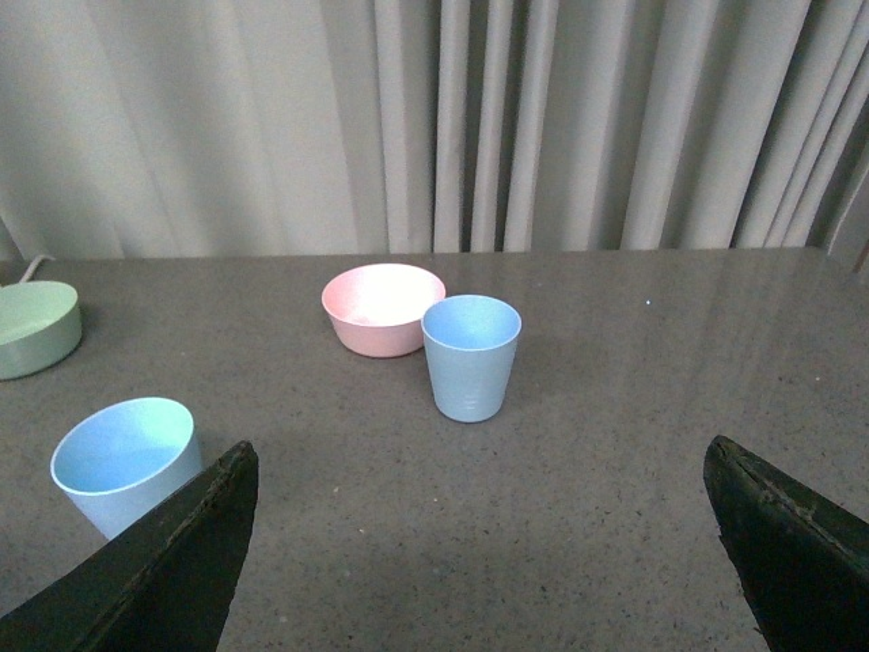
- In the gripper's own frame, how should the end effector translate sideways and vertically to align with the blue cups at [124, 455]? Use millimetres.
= 213 left; 177 down
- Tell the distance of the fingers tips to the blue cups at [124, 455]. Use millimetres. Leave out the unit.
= 335
